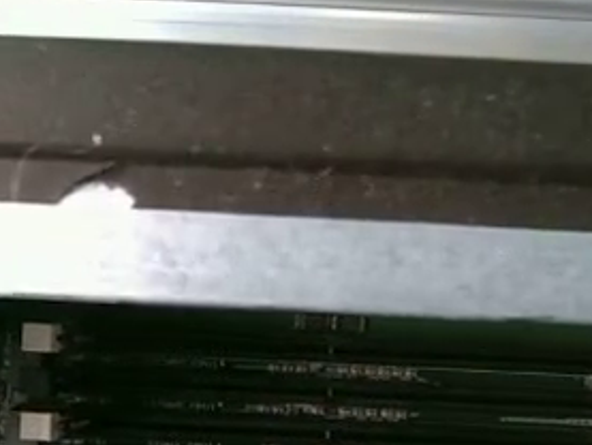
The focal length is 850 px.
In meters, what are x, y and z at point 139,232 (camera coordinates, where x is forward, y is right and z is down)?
(0.061, -0.011, 0.001)

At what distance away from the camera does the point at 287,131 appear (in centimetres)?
6.1

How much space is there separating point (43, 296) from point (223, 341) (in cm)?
14.8

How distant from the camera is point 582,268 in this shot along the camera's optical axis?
0.063 meters

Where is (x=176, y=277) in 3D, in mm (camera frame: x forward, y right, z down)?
(61, -9, 4)

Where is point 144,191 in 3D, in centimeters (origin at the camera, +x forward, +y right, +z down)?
(6.1, -1.1, -0.2)

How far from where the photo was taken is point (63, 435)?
19.3cm

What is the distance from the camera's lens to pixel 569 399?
8.26 inches

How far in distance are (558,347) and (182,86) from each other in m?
0.173

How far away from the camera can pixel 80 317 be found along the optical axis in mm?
202

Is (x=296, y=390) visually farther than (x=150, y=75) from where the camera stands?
Yes

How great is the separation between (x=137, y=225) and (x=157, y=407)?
0.150 meters

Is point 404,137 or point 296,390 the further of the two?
point 296,390

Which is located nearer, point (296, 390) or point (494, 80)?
point (494, 80)

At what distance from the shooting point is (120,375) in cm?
20.1

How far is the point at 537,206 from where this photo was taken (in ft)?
0.208

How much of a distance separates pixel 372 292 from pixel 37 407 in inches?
5.82

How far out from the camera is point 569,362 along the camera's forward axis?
0.691 feet

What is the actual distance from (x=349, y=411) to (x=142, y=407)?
0.051 metres

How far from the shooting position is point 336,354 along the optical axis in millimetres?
207
